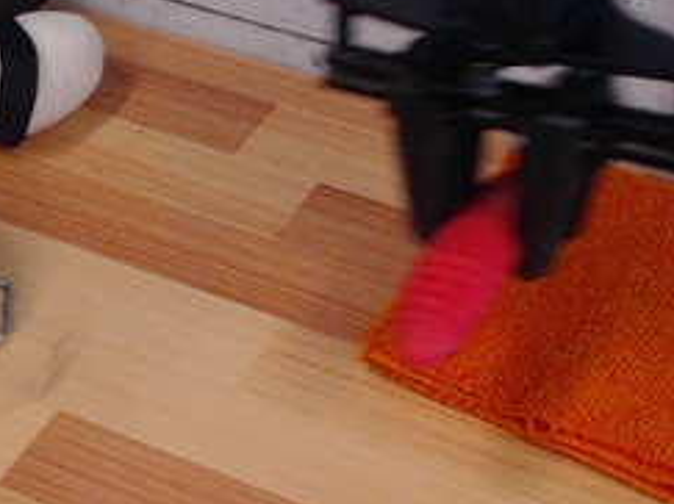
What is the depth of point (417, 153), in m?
0.438
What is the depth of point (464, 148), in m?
0.451
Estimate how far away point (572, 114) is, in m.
0.411
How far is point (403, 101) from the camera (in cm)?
43.1
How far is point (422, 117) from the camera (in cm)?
43.1
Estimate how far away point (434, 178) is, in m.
0.440
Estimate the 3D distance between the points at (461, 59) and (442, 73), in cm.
1.3
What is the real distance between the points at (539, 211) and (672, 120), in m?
0.041
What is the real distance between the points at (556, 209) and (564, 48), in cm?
4.2
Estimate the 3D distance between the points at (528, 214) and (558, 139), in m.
0.025
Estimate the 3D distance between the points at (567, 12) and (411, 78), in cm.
4.3
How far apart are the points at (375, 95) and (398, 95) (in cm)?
1.6
